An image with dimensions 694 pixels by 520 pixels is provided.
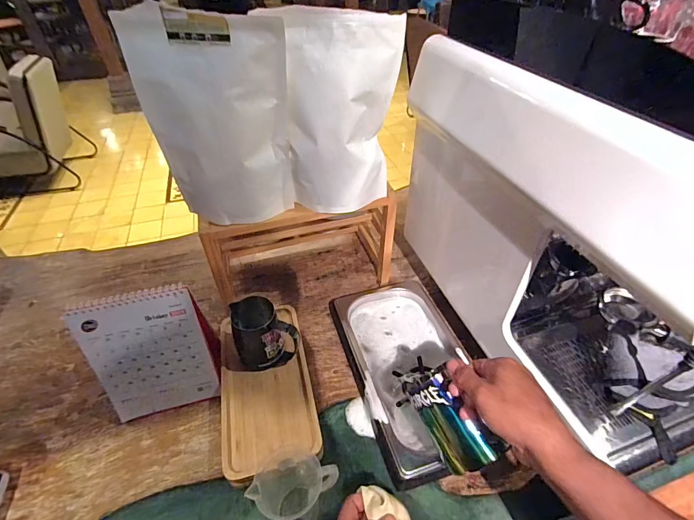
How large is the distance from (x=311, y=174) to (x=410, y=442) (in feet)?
1.402

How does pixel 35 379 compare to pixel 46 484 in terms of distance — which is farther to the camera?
pixel 35 379

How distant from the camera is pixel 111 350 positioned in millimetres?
520

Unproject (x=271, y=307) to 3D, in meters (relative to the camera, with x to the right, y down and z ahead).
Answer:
(-0.121, 0.076, 0.589)

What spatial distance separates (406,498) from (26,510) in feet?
1.666

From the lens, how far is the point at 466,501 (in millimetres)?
497

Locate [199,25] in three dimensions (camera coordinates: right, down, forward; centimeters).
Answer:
(-17.2, -27.6, 42.9)

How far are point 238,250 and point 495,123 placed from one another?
1.888ft

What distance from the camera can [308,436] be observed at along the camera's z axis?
1.736 ft

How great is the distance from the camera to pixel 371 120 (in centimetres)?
54.5

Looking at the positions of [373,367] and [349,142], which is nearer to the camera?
[349,142]

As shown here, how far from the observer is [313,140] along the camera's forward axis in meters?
0.523

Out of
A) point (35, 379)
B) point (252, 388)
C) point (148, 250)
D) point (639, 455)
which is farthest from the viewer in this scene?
point (148, 250)

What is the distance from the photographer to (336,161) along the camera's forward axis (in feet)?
1.797

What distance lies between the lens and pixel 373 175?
59.8 centimetres

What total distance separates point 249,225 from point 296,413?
0.998 ft

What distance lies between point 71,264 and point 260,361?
608mm

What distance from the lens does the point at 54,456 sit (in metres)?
0.556

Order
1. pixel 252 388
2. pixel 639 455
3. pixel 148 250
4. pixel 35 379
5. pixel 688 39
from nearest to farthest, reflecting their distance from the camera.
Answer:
pixel 688 39, pixel 639 455, pixel 252 388, pixel 35 379, pixel 148 250

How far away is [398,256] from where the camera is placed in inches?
33.94

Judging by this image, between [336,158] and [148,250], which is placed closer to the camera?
[336,158]

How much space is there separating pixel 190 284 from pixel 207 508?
445 millimetres

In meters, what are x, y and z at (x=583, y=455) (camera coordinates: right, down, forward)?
(0.195, 0.160, 0.297)
